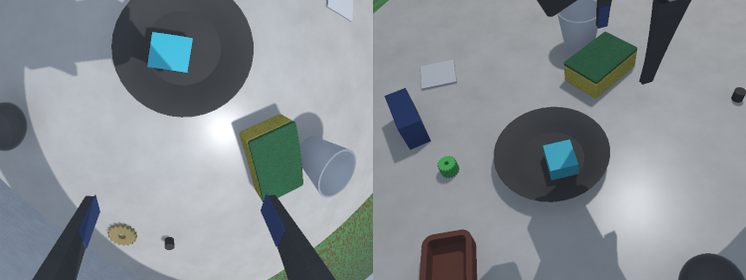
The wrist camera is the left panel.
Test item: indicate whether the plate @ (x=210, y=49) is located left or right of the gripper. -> right
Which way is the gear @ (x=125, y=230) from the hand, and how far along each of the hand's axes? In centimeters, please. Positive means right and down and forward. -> [-8.1, 19.7, 14.9]
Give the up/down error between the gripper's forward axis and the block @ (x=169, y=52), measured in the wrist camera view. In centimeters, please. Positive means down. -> -7.2
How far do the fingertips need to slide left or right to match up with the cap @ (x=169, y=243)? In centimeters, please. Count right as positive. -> -0.6
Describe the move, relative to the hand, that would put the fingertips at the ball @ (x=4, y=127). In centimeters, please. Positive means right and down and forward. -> [-20.7, -0.5, 10.6]
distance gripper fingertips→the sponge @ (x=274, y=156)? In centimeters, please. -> 18.9
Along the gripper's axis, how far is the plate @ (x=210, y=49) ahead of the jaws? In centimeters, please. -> 17.4
